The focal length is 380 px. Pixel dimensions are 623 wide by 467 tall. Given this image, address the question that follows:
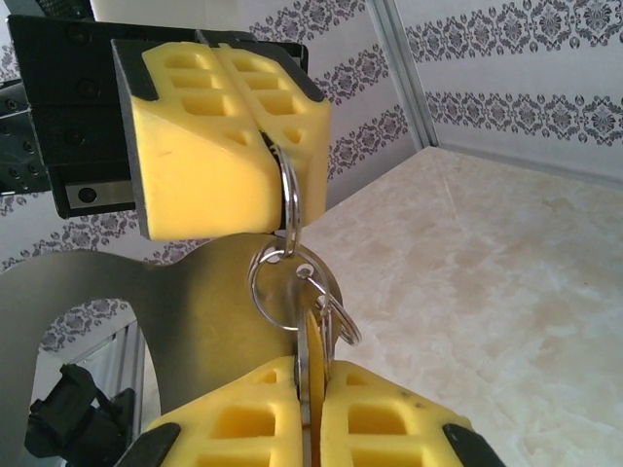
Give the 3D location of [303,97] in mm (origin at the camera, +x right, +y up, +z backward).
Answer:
(-2, 38, -103)

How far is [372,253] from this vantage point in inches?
24.33

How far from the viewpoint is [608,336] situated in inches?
13.82

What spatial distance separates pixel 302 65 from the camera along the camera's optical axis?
0.526ft

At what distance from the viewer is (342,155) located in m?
0.835

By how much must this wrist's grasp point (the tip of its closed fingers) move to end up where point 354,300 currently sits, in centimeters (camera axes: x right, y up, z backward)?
(6.1, -5.4, -45.5)

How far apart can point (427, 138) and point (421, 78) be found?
0.443 feet

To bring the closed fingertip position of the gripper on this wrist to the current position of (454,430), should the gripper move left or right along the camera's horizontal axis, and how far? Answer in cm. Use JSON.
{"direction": "right", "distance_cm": 2.2}

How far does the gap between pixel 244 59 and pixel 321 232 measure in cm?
63.7

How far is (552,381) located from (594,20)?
1.351 ft

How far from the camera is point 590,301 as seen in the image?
0.386 m

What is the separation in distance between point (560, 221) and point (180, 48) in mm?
525

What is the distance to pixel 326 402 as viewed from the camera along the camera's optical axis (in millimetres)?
70

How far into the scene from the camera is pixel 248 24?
682mm

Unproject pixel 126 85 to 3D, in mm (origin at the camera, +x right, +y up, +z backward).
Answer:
(-43, 35, -87)

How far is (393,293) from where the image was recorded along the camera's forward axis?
0.524 metres

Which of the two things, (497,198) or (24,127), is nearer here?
(24,127)

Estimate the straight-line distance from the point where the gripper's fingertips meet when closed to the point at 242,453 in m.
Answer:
0.037

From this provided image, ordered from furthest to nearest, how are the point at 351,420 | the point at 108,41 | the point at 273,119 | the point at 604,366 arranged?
1. the point at 604,366
2. the point at 108,41
3. the point at 273,119
4. the point at 351,420

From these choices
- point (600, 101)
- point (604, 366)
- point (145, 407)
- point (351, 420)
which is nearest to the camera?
point (351, 420)

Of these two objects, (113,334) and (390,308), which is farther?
(113,334)

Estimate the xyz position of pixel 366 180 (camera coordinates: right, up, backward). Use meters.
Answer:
(0.124, 0.130, -0.872)

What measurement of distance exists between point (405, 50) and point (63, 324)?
0.875 meters

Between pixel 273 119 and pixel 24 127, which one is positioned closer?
pixel 273 119

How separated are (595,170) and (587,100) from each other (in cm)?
10.6

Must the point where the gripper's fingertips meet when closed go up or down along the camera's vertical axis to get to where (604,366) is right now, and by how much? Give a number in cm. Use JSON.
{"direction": "down", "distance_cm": 7.8}

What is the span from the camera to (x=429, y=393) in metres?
0.385
